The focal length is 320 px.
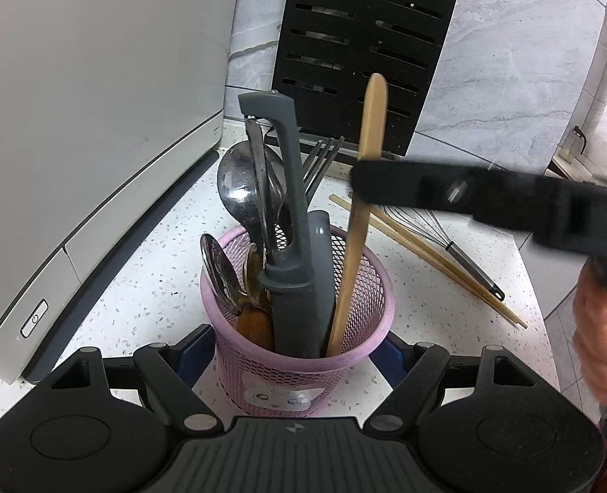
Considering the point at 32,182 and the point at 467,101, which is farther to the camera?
the point at 467,101

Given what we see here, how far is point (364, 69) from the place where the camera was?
284 millimetres

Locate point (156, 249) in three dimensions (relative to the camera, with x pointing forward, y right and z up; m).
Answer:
(0.269, -0.134, -0.002)

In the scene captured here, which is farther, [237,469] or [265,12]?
[265,12]

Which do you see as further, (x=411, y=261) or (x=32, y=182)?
(x=411, y=261)

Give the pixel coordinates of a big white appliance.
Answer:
(81,142)

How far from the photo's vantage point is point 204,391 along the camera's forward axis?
186 millimetres

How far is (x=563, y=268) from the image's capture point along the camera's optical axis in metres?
0.938

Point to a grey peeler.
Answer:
(299, 219)

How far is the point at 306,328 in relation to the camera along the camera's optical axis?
0.126 m

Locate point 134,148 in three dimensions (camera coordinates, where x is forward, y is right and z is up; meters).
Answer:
(0.222, -0.136, 0.081)

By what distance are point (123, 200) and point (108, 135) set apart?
0.063 m

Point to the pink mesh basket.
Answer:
(350, 358)

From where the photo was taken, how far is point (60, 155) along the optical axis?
0.467 feet

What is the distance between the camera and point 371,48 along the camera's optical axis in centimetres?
26.7

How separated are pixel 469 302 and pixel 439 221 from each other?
133 millimetres

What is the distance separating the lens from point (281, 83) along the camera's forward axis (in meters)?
0.310

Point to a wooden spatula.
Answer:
[357,235]

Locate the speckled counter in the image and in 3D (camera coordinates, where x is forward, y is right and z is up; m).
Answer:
[132,269], at (0.245, -0.148, -0.019)

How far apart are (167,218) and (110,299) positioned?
0.109m

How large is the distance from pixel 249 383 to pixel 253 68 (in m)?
0.366

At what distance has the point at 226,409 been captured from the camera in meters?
0.181
